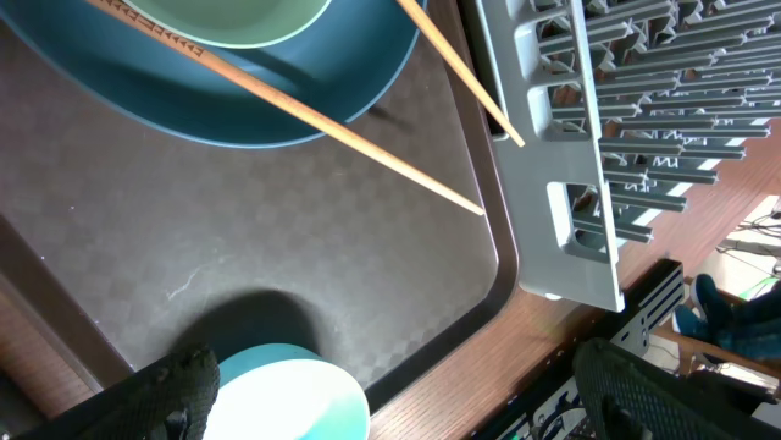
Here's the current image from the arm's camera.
1. what's the forward distance to the blue plate at (334, 66) from the fingertips along the gripper's pointing direction
a. 18.4cm b. 4.0cm c. 11.1cm d. 6.7cm
a.
2. In the wrist camera image, does the gripper need to move up or down to point straight at the blue plate at (334, 66)?
a. down b. up
b.
3. What's the lateral misalignment of the blue plate at (334, 66) relative to the jaws?
a. 3.5cm to the left b. 3.5cm to the right
a.
